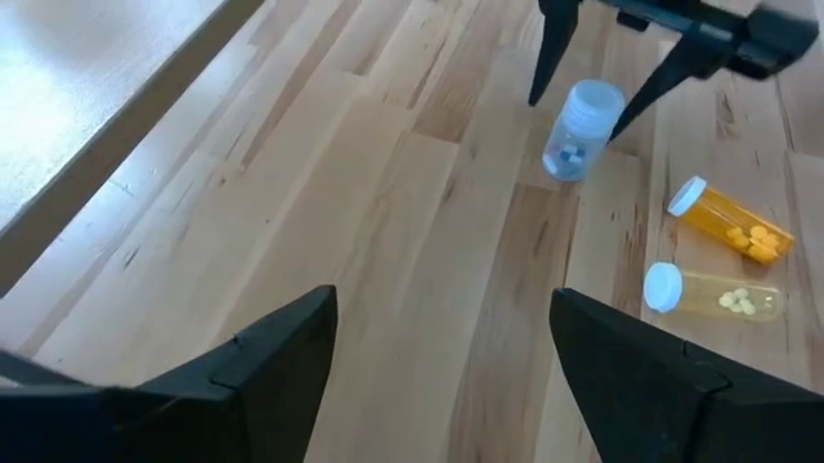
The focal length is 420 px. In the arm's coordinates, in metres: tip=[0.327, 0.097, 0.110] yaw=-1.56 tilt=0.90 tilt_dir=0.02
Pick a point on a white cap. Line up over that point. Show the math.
White cap: at (664, 281)
Spot straight below the gripper: (436, 399)
Offset right in the picture ≈ 0.126 m
Offset up in the picture ≈ 0.057 m
Picture right, in the arm's axes = (cos(yaw), sin(yaw)) = (cos(-1.56), sin(-1.56)) = (0.011, -1.000)
Picture up, in the arm's axes = (-sin(yaw), cos(yaw)) = (1.000, 0.011)
Move = offset right * picture right + offset up * picture up = 0.126 * (0.011, -1.000) + 0.057 * (1.000, 0.011) = (0.058, -0.125) m
New position = tip + move = (0.327, 0.097) + (0.058, -0.125) = (0.385, -0.028) m
Length of the move = sqrt(0.058^2 + (-0.125)^2) = 0.138 m
Lined up before the move (within 0.02 m)? 0.138 >= 0.02, so no
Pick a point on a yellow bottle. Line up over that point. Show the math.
Yellow bottle: at (708, 210)
Spot straight below the gripper: (436, 399)
Offset right in the picture ≈ 0.167 m
Offset up in the picture ≈ 0.104 m
Picture right, in the arm's axes = (cos(yaw), sin(yaw)) = (cos(-1.56), sin(-1.56)) = (0.011, -1.000)
Picture up, in the arm's axes = (-sin(yaw), cos(yaw)) = (1.000, 0.011)
Move = offset right * picture right + offset up * picture up = 0.167 * (0.011, -1.000) + 0.104 * (1.000, 0.011) = (0.106, -0.166) m
New position = tip + move = (0.327, 0.097) + (0.106, -0.166) = (0.433, -0.069) m
Length of the move = sqrt(0.106^2 + (-0.166)^2) = 0.197 m
Lined up before the move (within 0.02 m)? 0.197 >= 0.02, so no
